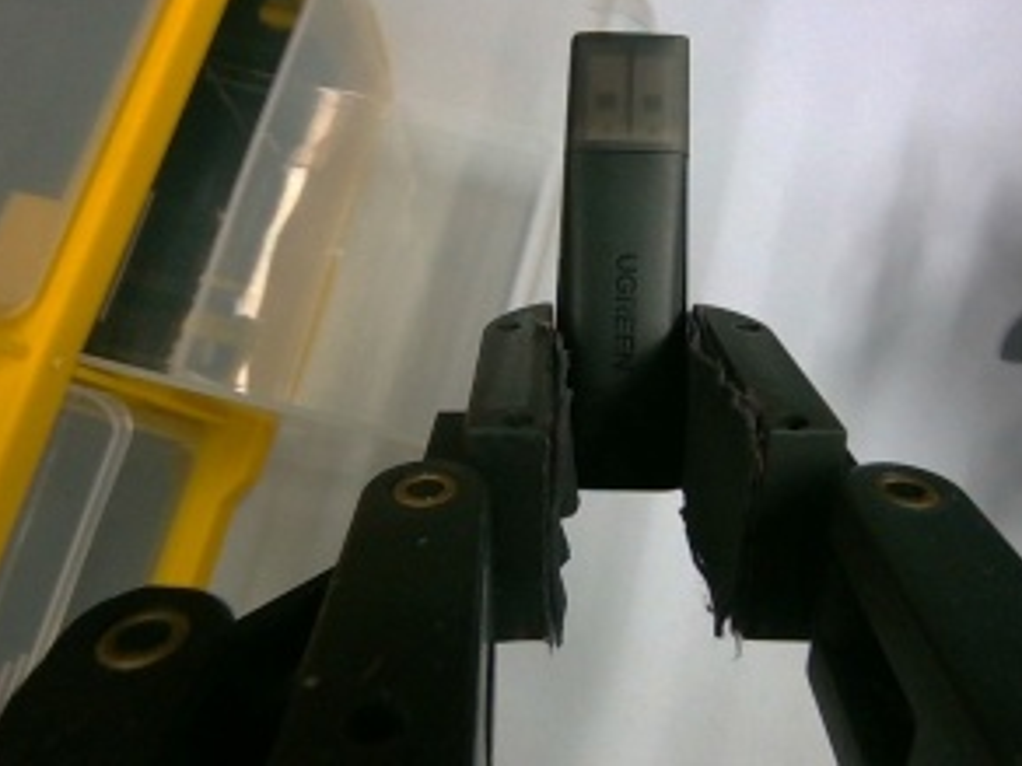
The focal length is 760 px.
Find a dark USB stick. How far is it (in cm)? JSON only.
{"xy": [624, 218], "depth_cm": 9.1}
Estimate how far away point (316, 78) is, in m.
0.20
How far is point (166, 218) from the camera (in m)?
0.25
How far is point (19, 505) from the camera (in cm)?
14.1
